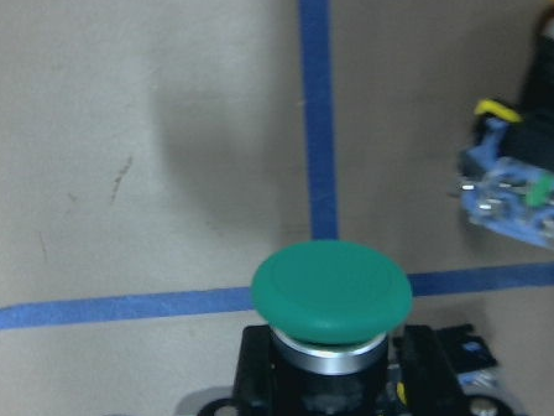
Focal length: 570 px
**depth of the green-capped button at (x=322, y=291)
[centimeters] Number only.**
13.5

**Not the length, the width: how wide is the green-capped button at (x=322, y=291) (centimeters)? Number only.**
3.7

